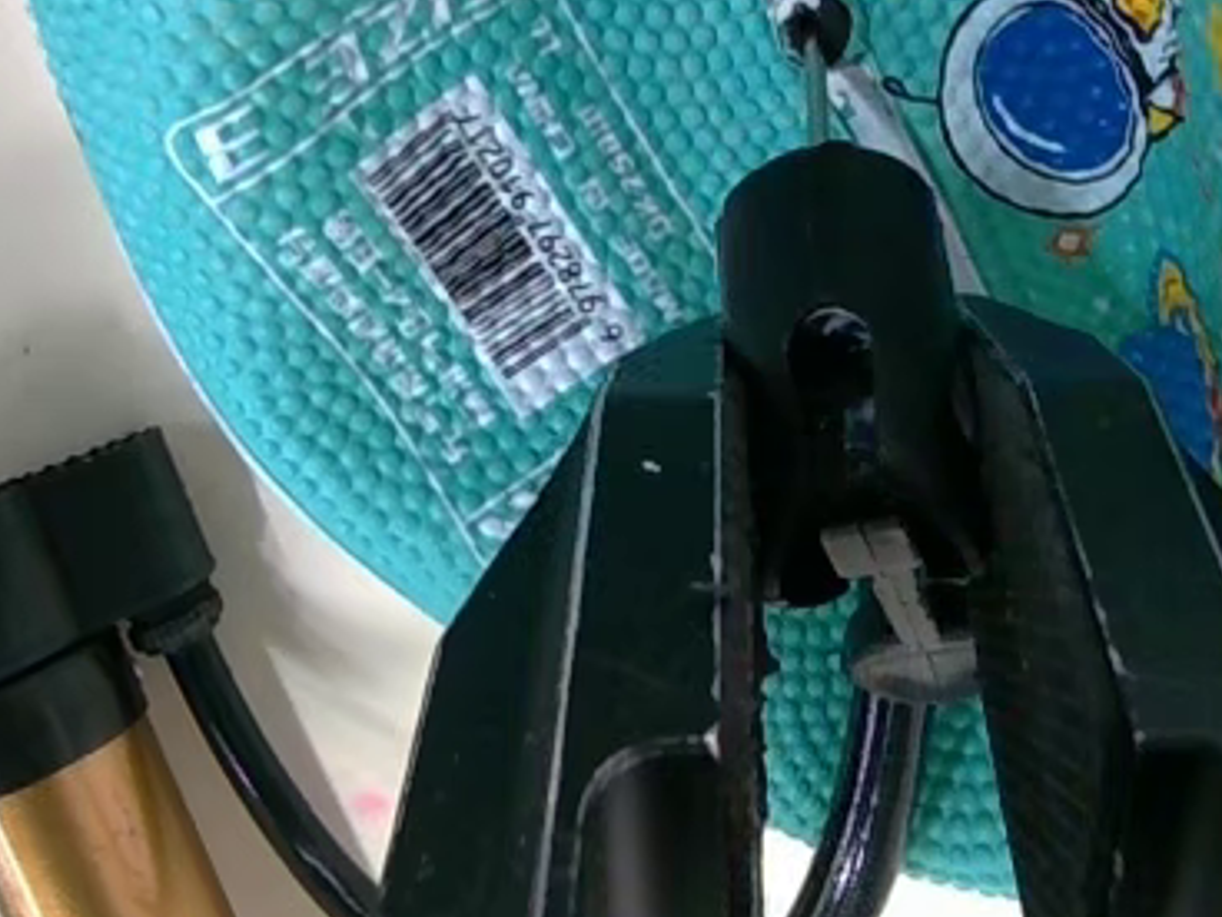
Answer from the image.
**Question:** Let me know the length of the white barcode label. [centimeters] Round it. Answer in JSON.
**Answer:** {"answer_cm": 3}

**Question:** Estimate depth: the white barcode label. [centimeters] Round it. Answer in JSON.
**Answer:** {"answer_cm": 12}

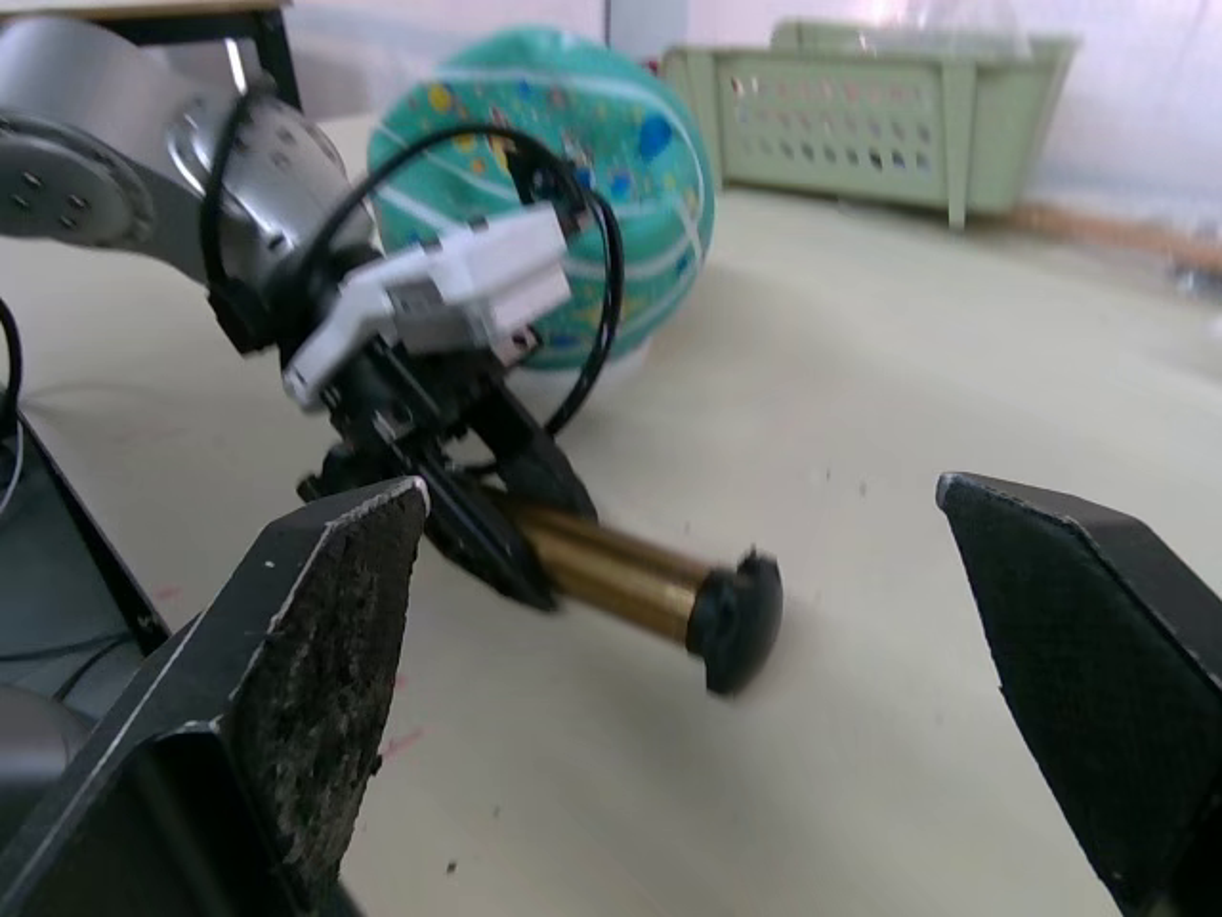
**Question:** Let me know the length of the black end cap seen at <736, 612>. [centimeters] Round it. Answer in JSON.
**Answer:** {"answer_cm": 5}

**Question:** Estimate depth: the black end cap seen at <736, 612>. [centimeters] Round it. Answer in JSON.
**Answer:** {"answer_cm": 24}

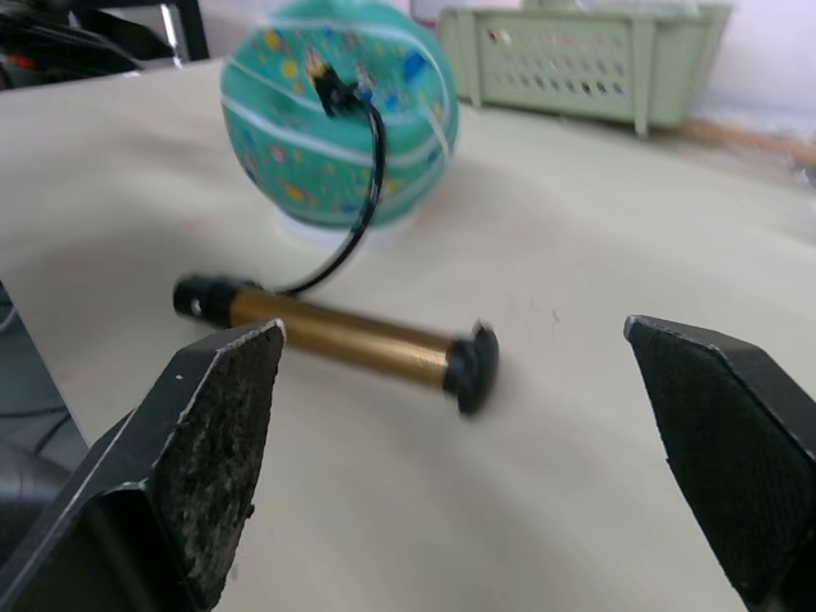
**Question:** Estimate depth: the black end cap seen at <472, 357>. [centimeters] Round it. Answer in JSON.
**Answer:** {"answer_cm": 25}

